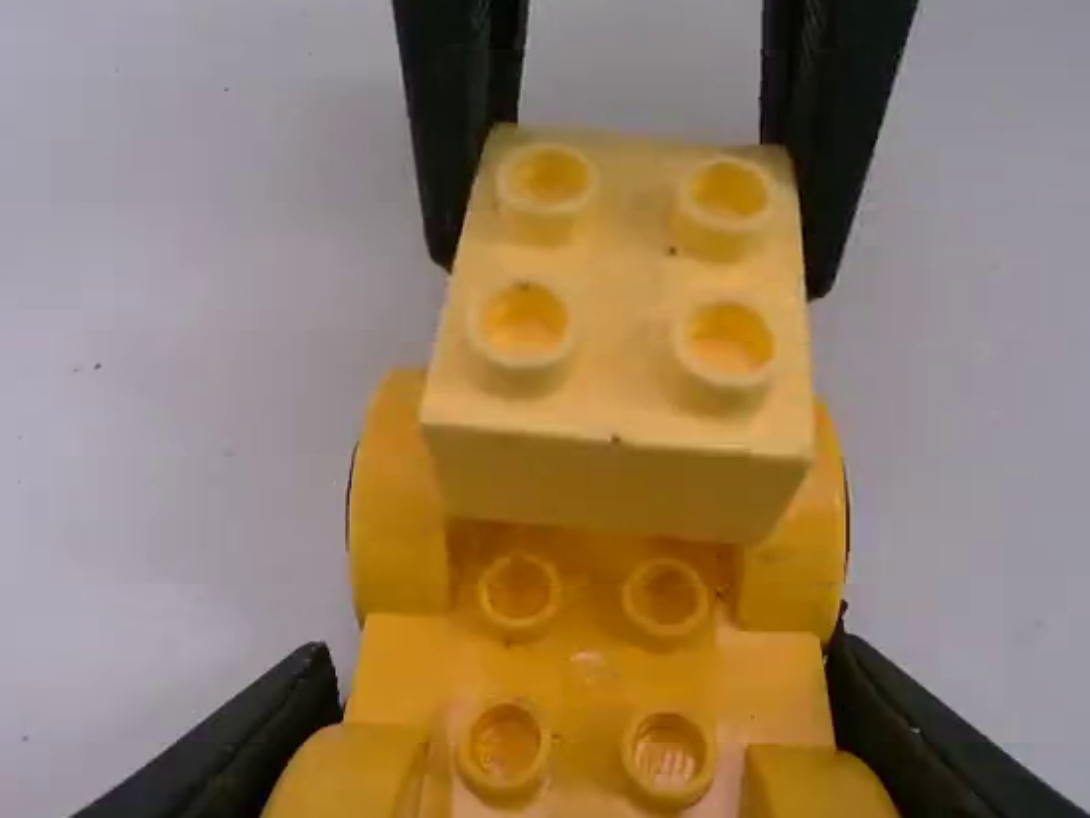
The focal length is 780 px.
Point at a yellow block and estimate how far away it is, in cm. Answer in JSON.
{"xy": [618, 388], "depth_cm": 6.3}
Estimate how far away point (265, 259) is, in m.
0.153
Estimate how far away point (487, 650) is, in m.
0.083
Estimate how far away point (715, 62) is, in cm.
19.9
